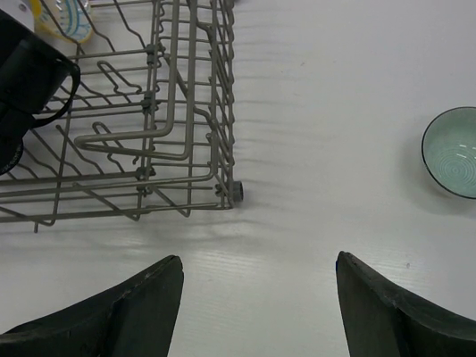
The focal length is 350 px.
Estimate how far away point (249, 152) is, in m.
0.47
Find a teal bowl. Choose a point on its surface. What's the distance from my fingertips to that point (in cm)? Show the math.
Where the fingertips would meet: at (259, 262), depth ≈ 14.9 cm
Teal bowl: at (472, 151), depth ≈ 43.2 cm
Forward = object depth - fingertip depth = 43.2 - 14.9 = 28.3 cm
Right of the fingertips ≈ 25.4 cm
Down from the fingertips ≈ -10.0 cm
Total distance = √(forward² + right² + down²) = √(28.3² + 25.4² + (-10.0)²) = 39.3 cm
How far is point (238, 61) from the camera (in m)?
0.51
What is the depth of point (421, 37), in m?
0.50
